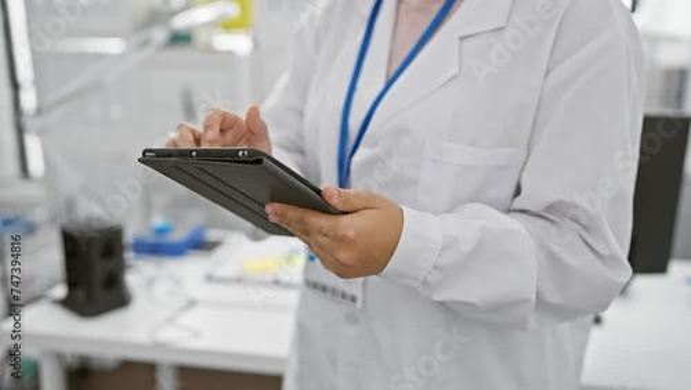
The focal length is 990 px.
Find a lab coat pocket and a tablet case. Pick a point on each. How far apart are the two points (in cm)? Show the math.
Lab coat pocket: pixel (467, 176), depth ≈ 108.8 cm
Tablet case: pixel (242, 184), depth ≈ 97.8 cm
Offset in the image plane ≈ 23.6 cm
Depth offset = 108.8 - 97.8 = 11.0 cm
Distance = √(offset in the image plane² + depth offset²) = √(23.6² + 11.0²) = 26.0 cm
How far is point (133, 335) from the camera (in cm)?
155.3
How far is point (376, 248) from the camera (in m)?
0.97
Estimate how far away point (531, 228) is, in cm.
104.0
